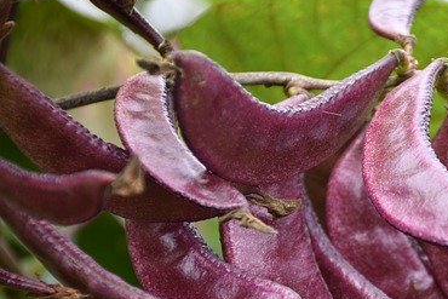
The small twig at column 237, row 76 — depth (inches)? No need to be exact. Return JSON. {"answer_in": 18}
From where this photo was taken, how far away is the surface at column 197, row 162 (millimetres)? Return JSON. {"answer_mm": 421}
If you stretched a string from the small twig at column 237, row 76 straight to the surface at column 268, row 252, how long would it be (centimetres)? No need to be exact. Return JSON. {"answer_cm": 5}
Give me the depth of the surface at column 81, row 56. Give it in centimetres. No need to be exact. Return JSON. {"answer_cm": 65}
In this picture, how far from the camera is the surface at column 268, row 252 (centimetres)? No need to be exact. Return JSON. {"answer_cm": 44}
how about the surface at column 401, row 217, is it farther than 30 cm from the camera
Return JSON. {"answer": true}
